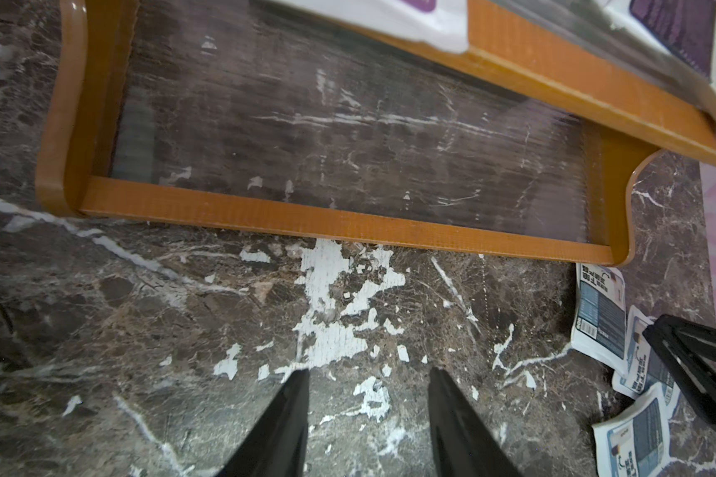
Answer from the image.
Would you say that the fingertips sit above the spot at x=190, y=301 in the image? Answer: No.
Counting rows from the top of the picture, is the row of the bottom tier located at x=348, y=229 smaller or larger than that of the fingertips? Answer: The row number is smaller for the bottom tier located at x=348, y=229.
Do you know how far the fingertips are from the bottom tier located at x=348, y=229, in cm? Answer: It's 12.2 centimetres.
